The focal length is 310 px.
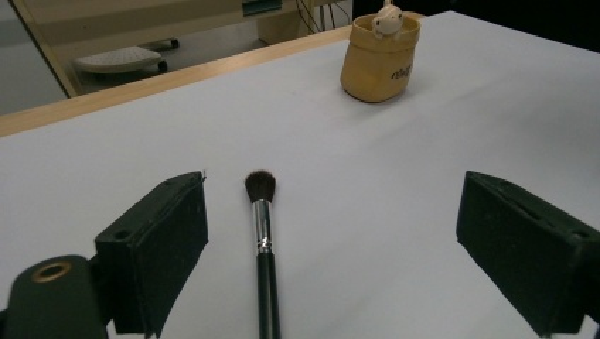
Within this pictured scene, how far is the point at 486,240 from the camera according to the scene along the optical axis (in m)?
0.082

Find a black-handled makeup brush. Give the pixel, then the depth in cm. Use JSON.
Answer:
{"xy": [262, 233], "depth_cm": 21.5}

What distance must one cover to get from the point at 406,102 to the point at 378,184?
0.147 meters

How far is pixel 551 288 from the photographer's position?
64 millimetres

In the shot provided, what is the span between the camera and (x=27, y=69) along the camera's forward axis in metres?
1.083

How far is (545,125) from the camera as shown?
1.070 ft

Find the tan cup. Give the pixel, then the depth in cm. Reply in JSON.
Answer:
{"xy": [379, 60], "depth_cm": 32.4}

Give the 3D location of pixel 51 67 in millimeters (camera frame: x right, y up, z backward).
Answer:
(-929, 382, -1136)

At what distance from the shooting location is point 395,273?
0.202 meters

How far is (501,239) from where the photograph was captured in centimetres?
7.6

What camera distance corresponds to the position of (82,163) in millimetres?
284

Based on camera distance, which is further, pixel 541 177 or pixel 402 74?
pixel 402 74

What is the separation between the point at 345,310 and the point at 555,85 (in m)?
0.410

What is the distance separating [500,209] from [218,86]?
0.369 meters

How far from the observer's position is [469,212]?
0.087 metres

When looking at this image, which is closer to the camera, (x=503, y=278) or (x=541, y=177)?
(x=503, y=278)

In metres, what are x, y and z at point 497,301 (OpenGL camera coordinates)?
(0.121, -0.082, -0.188)

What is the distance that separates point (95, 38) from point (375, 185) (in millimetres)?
1374

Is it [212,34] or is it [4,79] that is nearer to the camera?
[4,79]
